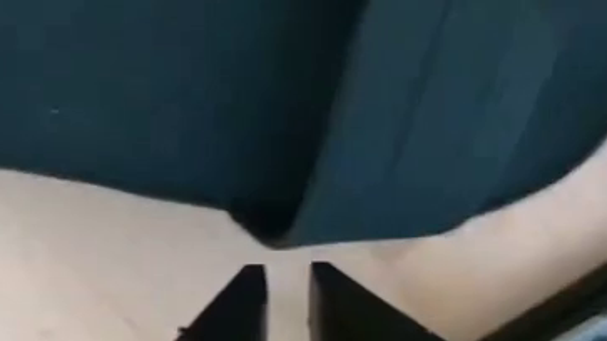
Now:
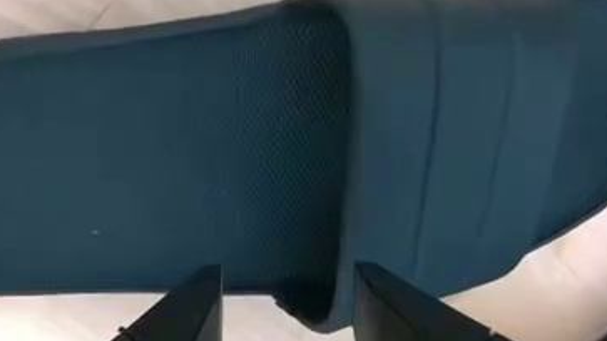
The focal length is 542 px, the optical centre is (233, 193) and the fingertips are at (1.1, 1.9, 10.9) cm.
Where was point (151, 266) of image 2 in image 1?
[114, 161]
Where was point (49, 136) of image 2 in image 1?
out of view
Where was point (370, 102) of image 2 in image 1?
[370, 20]
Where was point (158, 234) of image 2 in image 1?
[121, 125]
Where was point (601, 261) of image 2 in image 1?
[529, 241]
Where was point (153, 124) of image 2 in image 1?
[140, 4]
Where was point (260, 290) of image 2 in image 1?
[218, 205]
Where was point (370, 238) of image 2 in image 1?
[344, 166]
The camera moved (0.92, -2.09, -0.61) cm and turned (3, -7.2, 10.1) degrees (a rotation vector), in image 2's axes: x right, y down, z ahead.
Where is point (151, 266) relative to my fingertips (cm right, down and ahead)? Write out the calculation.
In image 1: (114, 161)
Lens distortion: small
With the camera's turn undone = (114, 161) rotated by (-3, 7.2, -10.1) degrees = (182, 205)
Disparity in y = 205 - 266 = -61 px
Pixels from centre = 205 - 193 = 12 px
Depth = (focal length · move down - pixels from centre · move ahead) / disparity = (542 · (-2.09) - 12 · (-0.61)) / (-61) = (-1132.78 - (-7.32)) / (-61) = -1125.46 / (-61) = 18.5 cm
Right of the camera = (x - centre x) · depth / focal length = (151 - 233) · 18.5 / 542 = -2.8 cm
Down from the camera = (y - centre y) · depth / focal length = (266 - 193) · 18.5 / 542 = 2.5 cm
From the fingertips = (right, down, depth) - fingertips = (-2.8, 2.5, 18.5) - (1.1, 1.9, 10.9) = (-3.9, 0.6, 7.6) cm
Would closing now pinch that exact spot? no
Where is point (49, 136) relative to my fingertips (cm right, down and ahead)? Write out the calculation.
In image 1: out of view, so can't triangulate
Estimated depth ≈ 16.6 cm
Right of the camera = (x - centre x) · depth / focal length = (49 - 233) · 16.6 / 542 = -5.6 cm
Down from the camera = (y - centre y) · depth / focal length = (136 - 193) · 16.6 / 542 = -1.7 cm
From the fingertips = (right, down, depth) - fingertips = (-5.6, -1.7, 16.6) - (1.1, 1.9, 10.9) = (-6.7, -3.6, 5.7) cm
Would closing now pinch that exact spot? no
